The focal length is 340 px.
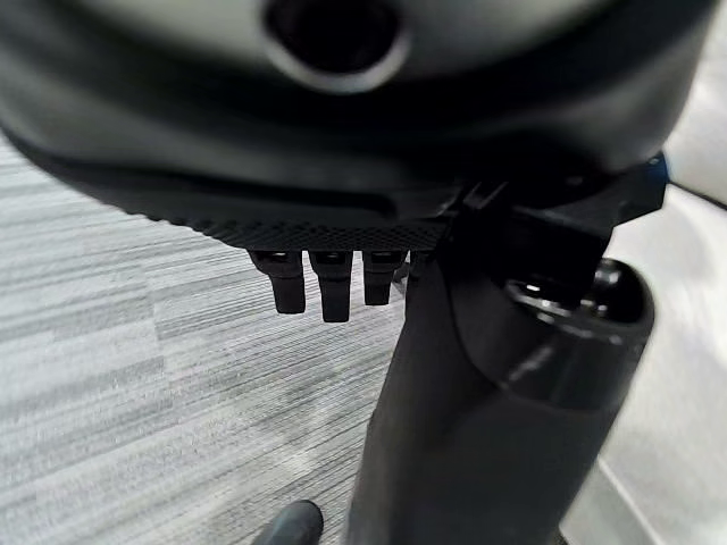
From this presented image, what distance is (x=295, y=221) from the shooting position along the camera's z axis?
0.071 metres

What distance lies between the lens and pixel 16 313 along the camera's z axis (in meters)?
0.502

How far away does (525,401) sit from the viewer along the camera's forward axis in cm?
6.3

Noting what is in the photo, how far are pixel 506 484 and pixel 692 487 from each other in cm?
34.9

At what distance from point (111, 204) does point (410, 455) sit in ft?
0.262

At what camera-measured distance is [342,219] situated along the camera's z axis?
0.070 meters

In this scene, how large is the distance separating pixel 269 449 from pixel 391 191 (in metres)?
0.509

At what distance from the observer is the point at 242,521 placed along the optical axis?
43.8 cm

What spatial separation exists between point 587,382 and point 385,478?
0.057 meters

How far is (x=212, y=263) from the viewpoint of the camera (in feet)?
1.937

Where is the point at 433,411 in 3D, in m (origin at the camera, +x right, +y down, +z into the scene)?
(0.012, 0.028, 0.076)

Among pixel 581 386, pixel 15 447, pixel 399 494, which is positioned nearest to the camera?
pixel 581 386

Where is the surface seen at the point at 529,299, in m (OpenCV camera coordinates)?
(0.027, 0.002, 0.063)

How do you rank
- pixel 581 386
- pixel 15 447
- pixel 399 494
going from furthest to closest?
pixel 15 447
pixel 399 494
pixel 581 386

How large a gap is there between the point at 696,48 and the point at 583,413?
63mm

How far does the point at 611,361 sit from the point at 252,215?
0.071 m

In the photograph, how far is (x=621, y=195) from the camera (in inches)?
2.47

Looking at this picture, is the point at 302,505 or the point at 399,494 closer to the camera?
the point at 399,494

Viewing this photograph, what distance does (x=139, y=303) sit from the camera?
539 millimetres

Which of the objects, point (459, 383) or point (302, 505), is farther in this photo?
point (302, 505)

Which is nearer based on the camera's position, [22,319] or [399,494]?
[399,494]

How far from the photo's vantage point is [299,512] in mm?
443

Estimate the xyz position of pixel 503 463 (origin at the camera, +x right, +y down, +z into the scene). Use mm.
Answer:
(25, 36, 69)
